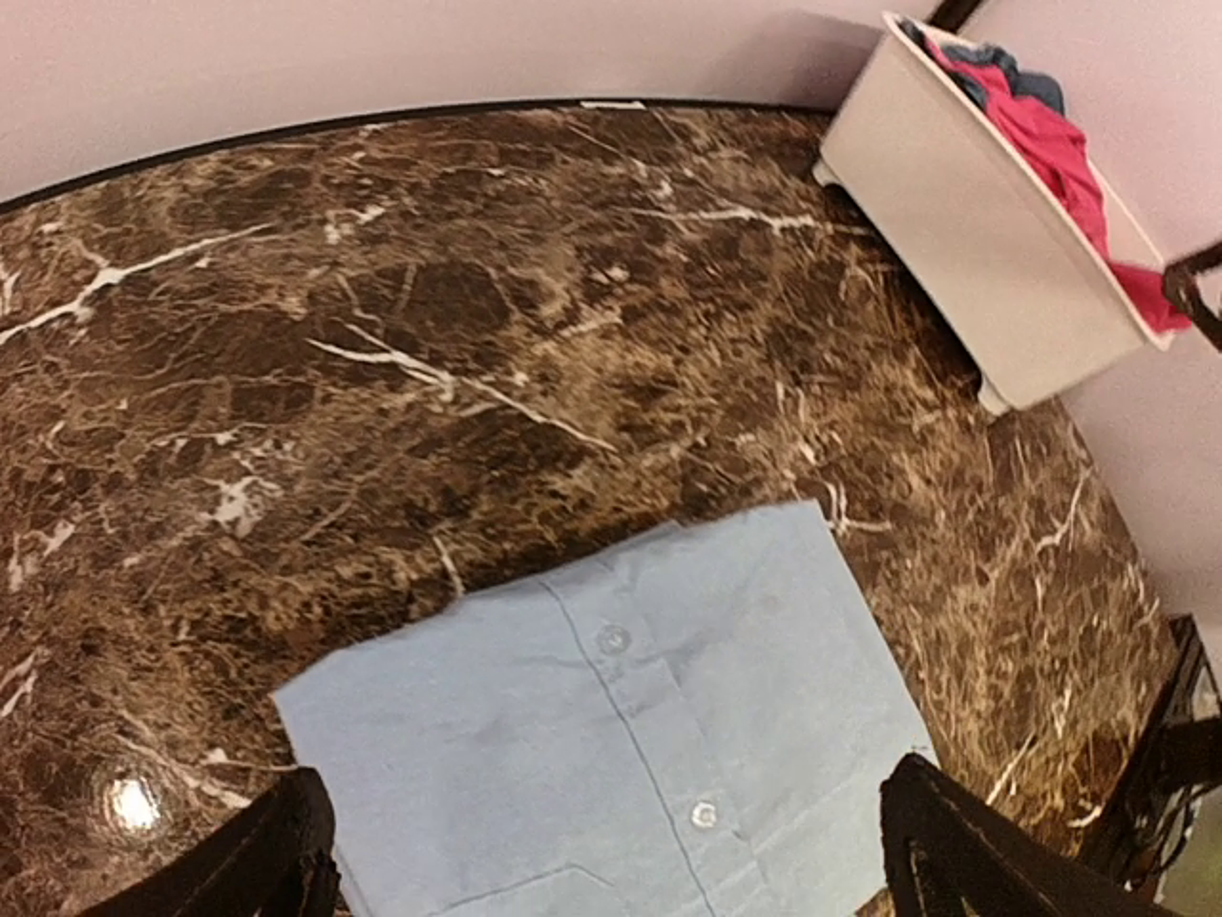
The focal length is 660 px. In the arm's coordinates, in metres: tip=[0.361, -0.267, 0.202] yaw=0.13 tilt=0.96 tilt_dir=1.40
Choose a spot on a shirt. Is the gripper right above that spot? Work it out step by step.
Shirt: pixel (655, 726)
Where the gripper would land: (449, 786)
Error right in the picture: about 0.083 m
Error up in the picture: about 0.025 m
Picture right, in the arm's axes = (cos(yaw), sin(yaw)) = (cos(0.13), sin(0.13)) = (0.992, 0.130)
Picture up, in the arm's axes = (-sin(yaw), cos(yaw)) = (-0.130, 0.992)
Move = error right * picture right + error up * picture up = 0.083 * (0.992, 0.130) + 0.025 * (-0.130, 0.992) = (0.079, 0.036) m
Goal = tip + move = (0.361, -0.267) + (0.079, 0.036) = (0.440, -0.231) m
Length of the move = sqrt(0.079^2 + 0.036^2) = 0.087 m
Lined up (within 0.02 m)? 0.087 >= 0.02, so no
